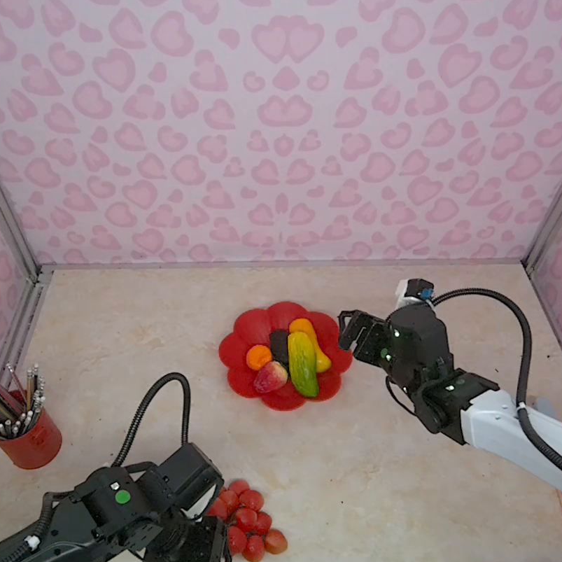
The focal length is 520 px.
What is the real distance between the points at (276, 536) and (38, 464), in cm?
43.2
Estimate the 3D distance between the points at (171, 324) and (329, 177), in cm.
45.7
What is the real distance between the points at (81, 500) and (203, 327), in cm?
61.4
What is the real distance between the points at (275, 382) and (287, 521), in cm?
24.6
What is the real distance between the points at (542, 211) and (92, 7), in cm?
99.7
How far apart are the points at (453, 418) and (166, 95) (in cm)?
73.8
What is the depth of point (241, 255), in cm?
125.1
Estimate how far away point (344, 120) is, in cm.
99.6
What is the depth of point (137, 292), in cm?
121.1
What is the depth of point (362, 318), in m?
0.785
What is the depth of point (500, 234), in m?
1.218
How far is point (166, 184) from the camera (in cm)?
110.1
